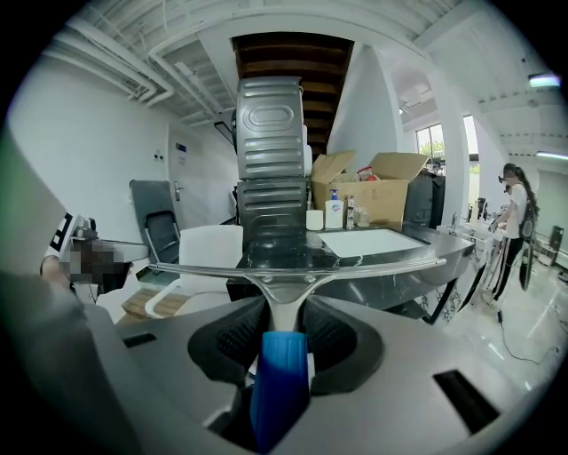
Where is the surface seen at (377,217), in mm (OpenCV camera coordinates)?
(572, -73, 743)

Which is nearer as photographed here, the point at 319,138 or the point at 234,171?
the point at 319,138

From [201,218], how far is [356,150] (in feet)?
10.21

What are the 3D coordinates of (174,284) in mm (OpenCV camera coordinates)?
(-738, 369, 695)

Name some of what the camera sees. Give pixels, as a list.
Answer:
- bar (293, 270)
- blue handle (280, 382)

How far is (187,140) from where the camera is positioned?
6.600 feet

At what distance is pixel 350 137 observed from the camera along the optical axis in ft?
5.02

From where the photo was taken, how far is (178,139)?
1.76 metres

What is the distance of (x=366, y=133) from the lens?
1187 millimetres

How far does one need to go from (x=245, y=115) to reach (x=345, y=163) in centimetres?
79.4

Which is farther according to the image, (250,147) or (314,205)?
(314,205)

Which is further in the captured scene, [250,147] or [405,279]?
[250,147]

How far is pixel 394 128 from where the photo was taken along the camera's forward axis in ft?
2.64

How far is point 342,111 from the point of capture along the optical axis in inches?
59.72

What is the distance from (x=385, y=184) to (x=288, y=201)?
65.1 centimetres

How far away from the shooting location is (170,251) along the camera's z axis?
148.7 centimetres

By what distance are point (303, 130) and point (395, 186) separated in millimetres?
739

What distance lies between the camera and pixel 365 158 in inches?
51.88
